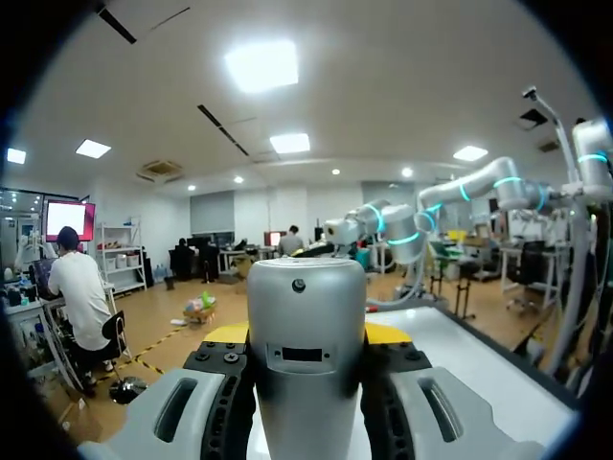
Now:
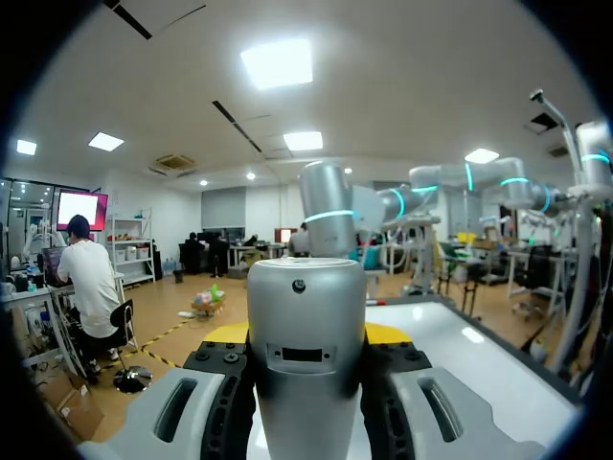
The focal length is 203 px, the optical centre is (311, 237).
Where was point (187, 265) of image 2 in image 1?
[177, 272]
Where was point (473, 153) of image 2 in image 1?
[461, 151]
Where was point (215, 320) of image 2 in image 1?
[207, 327]
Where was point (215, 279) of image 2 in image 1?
[207, 285]
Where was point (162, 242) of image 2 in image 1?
[152, 249]
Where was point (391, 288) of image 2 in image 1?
[383, 289]
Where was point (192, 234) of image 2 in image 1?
[181, 240]
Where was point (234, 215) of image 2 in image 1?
[223, 219]
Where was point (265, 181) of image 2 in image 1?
[253, 185]
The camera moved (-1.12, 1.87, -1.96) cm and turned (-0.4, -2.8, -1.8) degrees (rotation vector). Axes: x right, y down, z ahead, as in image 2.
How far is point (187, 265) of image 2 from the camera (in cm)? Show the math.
Same point in image 1: (177, 272)
Lens distortion: too large to triangulate
Estimated depth ≈ 476.3 cm
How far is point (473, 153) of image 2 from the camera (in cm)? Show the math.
Same point in image 1: (461, 151)
Lens distortion: too large to triangulate
Estimated depth ≈ 283.4 cm
